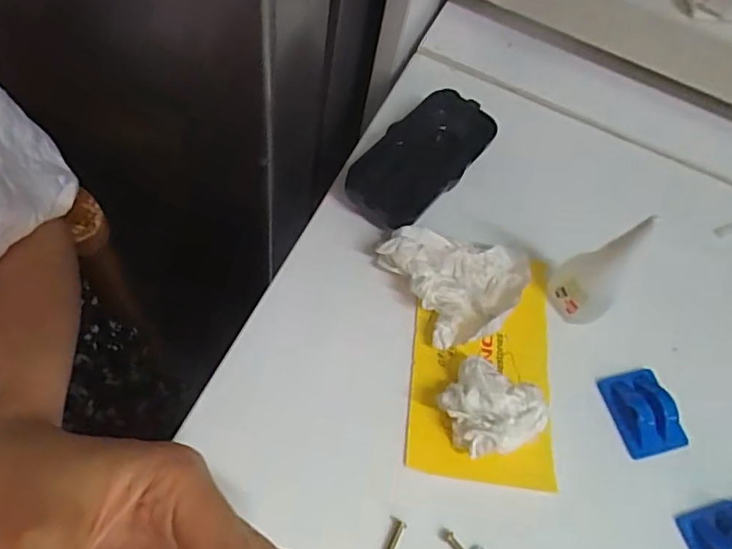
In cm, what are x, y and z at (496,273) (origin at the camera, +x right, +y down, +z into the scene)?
(7.6, -0.1, 35.0)

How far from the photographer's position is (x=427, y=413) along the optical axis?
12.52 inches

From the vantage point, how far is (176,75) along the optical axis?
1.542ft

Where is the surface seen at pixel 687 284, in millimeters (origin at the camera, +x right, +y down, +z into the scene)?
(197, 6, 373)

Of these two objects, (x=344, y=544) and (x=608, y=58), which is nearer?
(x=344, y=544)

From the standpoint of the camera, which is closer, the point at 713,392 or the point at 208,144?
the point at 713,392

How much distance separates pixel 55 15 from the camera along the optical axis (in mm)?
455

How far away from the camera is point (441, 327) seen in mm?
329

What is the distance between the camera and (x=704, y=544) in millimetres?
302

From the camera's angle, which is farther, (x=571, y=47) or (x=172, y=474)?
(x=571, y=47)

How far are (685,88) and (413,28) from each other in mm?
198

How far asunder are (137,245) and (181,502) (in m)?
0.513

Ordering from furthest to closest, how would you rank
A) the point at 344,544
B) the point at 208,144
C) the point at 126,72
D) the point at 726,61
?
the point at 208,144 > the point at 126,72 > the point at 726,61 > the point at 344,544

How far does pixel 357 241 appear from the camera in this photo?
0.363 meters

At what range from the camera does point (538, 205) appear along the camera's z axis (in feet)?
1.593

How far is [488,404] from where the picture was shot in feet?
1.010

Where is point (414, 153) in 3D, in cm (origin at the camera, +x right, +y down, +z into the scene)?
(3.2, -8.1, 39.3)

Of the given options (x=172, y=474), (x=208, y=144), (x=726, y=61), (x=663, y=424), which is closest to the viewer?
(x=172, y=474)

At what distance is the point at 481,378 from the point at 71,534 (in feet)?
0.665

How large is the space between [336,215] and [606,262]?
0.157 metres

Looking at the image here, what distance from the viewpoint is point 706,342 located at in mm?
360

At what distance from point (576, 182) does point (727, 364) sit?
0.538ft

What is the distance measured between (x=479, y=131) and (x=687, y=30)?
0.157 metres
